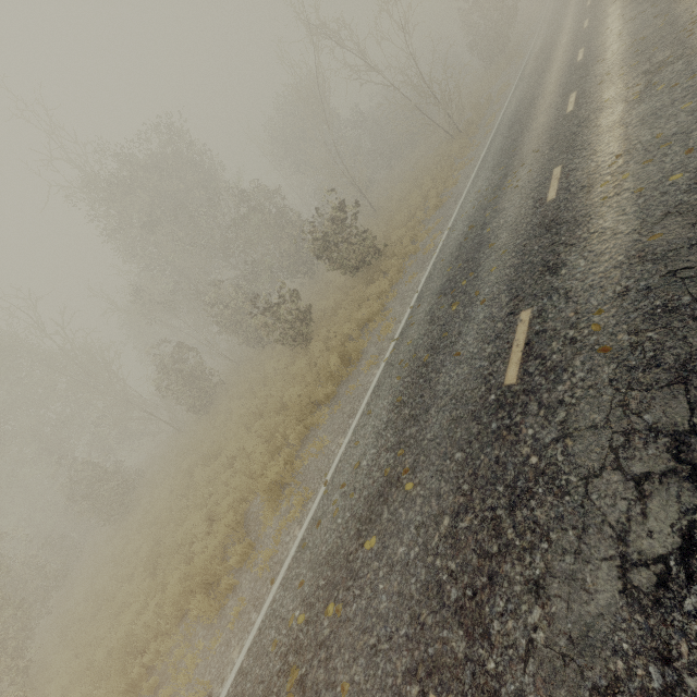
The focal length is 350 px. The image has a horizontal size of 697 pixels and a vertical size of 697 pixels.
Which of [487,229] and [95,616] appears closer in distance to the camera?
[487,229]

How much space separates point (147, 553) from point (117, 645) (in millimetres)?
4116

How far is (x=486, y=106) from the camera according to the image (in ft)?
70.8

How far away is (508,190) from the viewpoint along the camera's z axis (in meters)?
9.66

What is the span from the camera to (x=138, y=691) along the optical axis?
727 cm

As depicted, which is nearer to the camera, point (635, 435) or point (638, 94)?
point (635, 435)

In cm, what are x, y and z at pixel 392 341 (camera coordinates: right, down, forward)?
(113, -18, 891)

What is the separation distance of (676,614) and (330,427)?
683 cm

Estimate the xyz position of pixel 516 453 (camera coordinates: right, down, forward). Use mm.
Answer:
(1977, 1235, 4094)

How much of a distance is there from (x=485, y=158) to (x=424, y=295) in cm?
830

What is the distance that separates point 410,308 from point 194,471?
1142 centimetres

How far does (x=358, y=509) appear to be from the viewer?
18.2 feet

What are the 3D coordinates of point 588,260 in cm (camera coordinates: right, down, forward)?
(371, -135, 538)

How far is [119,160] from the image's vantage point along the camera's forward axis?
746 inches

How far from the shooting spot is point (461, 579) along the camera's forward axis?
360 centimetres

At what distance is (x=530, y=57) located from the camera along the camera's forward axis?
829 inches

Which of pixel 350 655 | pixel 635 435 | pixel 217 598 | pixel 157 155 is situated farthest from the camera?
pixel 157 155

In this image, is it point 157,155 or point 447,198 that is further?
point 157,155

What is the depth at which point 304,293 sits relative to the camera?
82.2ft

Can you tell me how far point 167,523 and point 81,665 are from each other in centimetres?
403

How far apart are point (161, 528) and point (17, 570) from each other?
8759mm

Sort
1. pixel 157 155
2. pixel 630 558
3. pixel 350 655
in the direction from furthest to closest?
1. pixel 157 155
2. pixel 350 655
3. pixel 630 558

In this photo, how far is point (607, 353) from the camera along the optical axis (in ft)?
13.5
